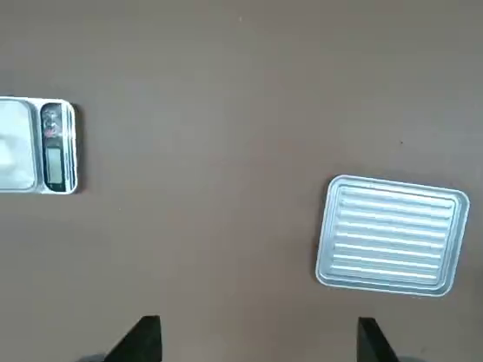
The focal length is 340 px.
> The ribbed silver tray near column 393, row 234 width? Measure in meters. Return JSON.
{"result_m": 0.26}
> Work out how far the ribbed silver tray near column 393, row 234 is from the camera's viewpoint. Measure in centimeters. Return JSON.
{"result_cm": 61}
